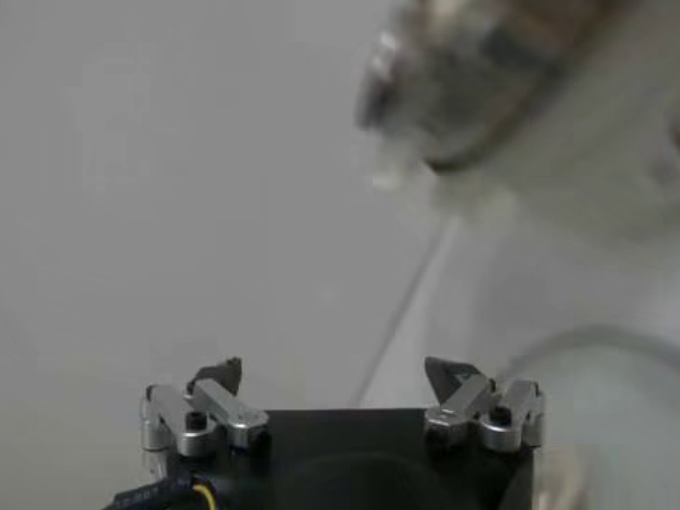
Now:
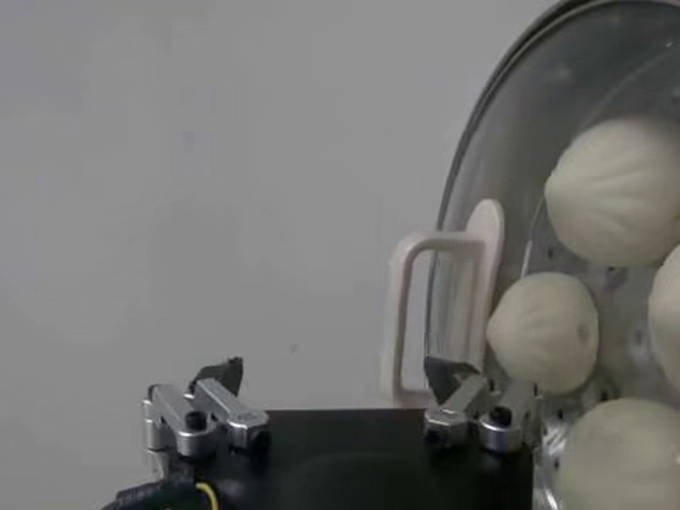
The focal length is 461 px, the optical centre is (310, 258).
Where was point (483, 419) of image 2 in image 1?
on the gripper
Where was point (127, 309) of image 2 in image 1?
out of view
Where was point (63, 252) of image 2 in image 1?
out of view
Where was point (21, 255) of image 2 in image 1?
out of view
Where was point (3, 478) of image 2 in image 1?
out of view
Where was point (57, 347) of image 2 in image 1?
out of view
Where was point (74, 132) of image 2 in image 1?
out of view
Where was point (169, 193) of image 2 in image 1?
out of view
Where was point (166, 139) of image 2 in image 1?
out of view
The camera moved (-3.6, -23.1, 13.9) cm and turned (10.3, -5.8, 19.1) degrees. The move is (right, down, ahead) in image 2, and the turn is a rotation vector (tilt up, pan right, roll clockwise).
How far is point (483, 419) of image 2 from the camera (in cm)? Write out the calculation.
In image 1: it moves with the camera, so can't triangulate
Estimated depth ≈ 16.2 cm
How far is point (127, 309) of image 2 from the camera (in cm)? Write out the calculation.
In image 1: out of view, so can't triangulate
Estimated depth ≈ 51.3 cm
